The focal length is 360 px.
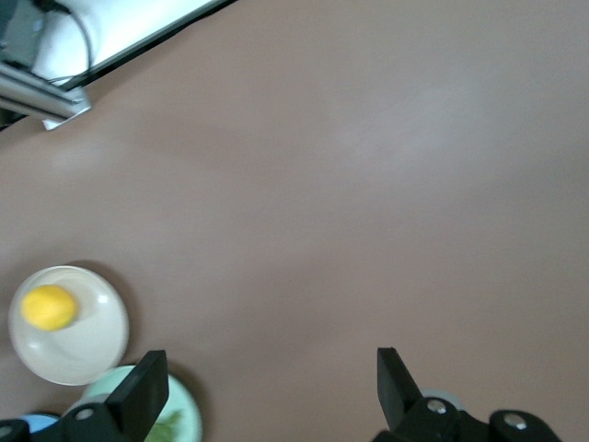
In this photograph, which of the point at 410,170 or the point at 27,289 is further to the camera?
the point at 27,289

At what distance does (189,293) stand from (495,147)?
527mm

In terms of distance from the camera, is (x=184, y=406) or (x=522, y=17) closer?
(x=522, y=17)

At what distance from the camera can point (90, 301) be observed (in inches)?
23.31

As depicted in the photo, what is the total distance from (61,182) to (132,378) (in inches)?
23.29

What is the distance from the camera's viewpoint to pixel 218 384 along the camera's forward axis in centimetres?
58.8

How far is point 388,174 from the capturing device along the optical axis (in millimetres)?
543

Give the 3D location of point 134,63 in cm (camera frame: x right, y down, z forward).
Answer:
(-26.1, -25.5, 56.9)

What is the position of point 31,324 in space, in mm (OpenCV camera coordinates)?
(-451, 174, 601)

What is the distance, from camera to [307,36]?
0.541 m

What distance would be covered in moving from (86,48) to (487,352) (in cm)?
79.0

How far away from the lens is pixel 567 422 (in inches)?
21.25

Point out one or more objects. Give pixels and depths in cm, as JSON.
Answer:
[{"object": "beige plate", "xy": [87, 350], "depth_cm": 59.5}, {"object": "lemon", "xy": [49, 307], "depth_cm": 55.1}, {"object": "mint plate", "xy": [184, 405], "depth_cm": 58.3}]

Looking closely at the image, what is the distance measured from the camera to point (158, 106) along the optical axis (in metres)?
0.570

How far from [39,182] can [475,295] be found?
0.733m

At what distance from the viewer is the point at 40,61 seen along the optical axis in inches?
22.47

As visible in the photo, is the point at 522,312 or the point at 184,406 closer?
the point at 522,312

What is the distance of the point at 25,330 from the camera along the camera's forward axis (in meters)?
0.601
